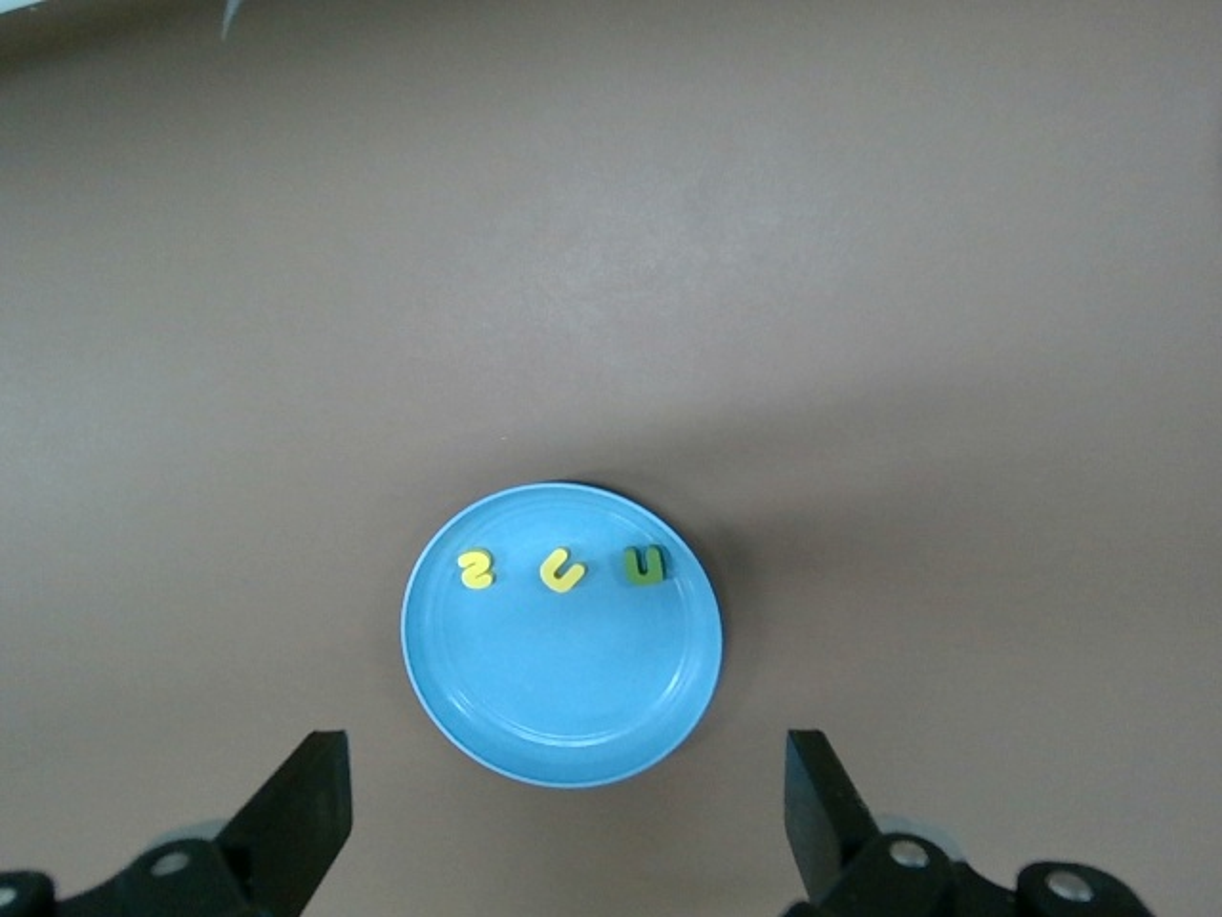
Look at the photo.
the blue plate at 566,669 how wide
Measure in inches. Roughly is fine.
I'd put it at 8 in.

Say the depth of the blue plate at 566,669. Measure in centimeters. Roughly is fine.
I'd say 48 cm.

